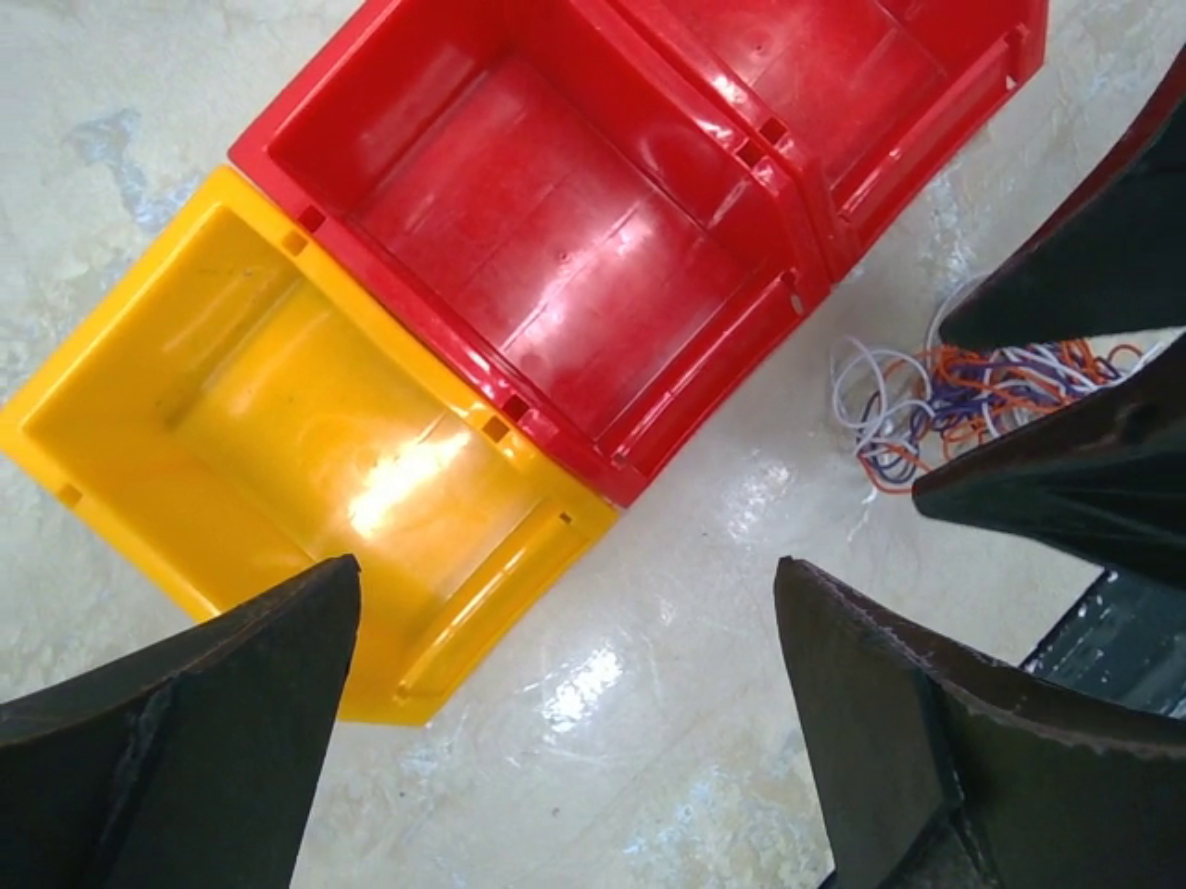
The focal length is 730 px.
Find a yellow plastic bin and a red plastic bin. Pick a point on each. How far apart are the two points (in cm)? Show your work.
Yellow plastic bin: at (241, 421), depth ≈ 30.8 cm
Red plastic bin: at (575, 223), depth ≈ 30.8 cm
Gap across the image ≈ 16.6 cm
Depth gap = 30.8 - 30.8 = 0.0 cm
Straight-line distance = √(gap across the image² + depth gap²) = √(16.6² + 0.0²) = 16.6 cm
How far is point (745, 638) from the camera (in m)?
0.322
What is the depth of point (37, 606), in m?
0.314
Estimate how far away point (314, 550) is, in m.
0.312
